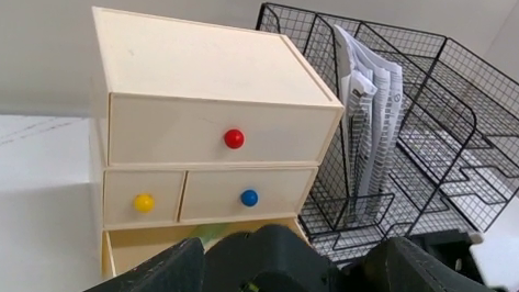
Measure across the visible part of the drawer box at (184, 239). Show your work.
True size ~ 22.2 cm
Edge pixels: (103, 255), (293, 218)
Size in pixels = sqrt((293 - 103)**2 + (255 - 218)**2) = 194 px
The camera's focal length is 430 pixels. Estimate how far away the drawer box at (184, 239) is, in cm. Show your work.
Depth = focal length * true size / size in pixels = 430 * 22.2 / 194 = 49.2 cm
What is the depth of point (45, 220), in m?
0.513
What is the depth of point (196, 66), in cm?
41.6
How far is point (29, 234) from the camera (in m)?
0.492
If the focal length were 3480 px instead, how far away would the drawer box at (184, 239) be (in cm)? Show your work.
Depth = focal length * true size / size in pixels = 3480 * 22.2 / 194 = 398.2 cm
